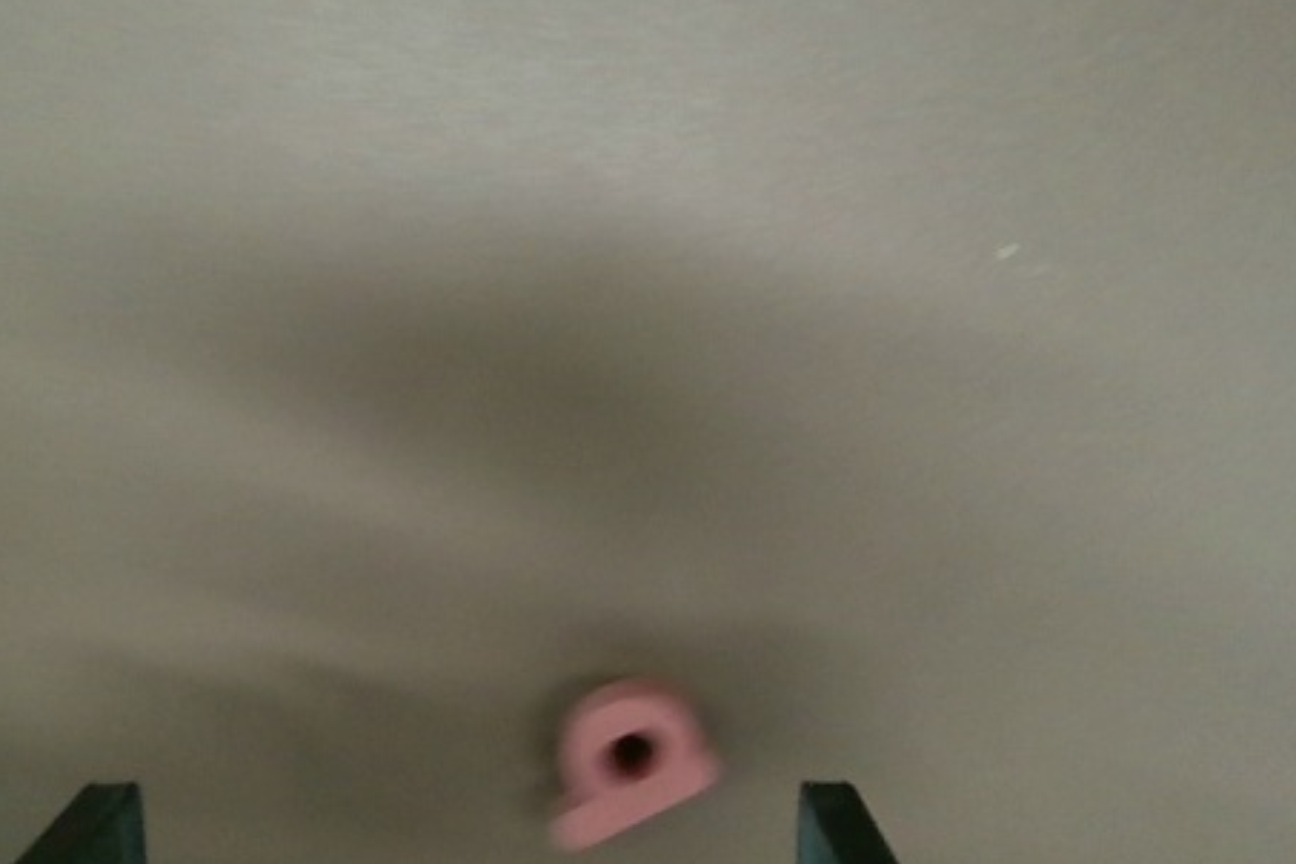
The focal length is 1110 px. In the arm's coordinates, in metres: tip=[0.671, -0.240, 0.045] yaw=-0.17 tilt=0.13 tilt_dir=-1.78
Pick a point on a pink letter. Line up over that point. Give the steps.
Pink letter: at (627, 756)
Where the gripper would land: (491, 651)
Offset right in the image ≈ 0.026 m
Offset up in the image ≈ -0.022 m
Image right, in the arm's axes = (cos(yaw), sin(yaw)) = (cos(-0.17), sin(-0.17)) = (0.986, -0.169)
Image up, in the arm's axes = (-sin(yaw), cos(yaw)) = (0.169, 0.986)
Move = offset right × image right + offset up × image up = 0.026 × (0.986, -0.169) + (-0.022) × (0.169, 0.986) = (0.022, -0.026) m
Goal = tip + move = (0.671, -0.240) + (0.022, -0.026) = (0.693, -0.266) m
Distance to move = √(0.022² + (-0.026)²) = 0.034 m
Lined up before the move (within 0.02 m)? 0.034 ≥ 0.02, so no
